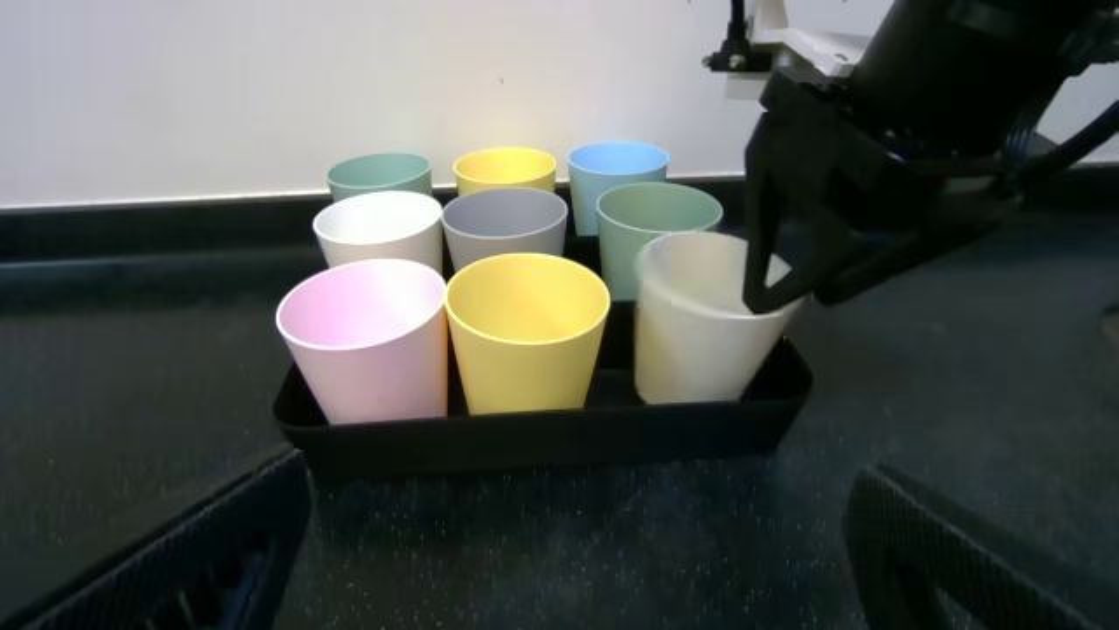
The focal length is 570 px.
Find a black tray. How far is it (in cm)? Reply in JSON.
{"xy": [523, 436], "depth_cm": 27.9}
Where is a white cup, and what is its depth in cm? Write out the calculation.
Position in the image: (701, 324)
Edges: (635, 315), (789, 320)
Size in pixels = √((789 − 635)² + (320 − 315)²) = 154 px
Actual size ≈ 7.5 cm
Distance from the camera = focal length × actual size ÷ size in pixels = 570 × 7.5 ÷ 154 = 27.8 cm
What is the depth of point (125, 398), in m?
0.355
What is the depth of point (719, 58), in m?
0.261
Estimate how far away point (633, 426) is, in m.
0.280
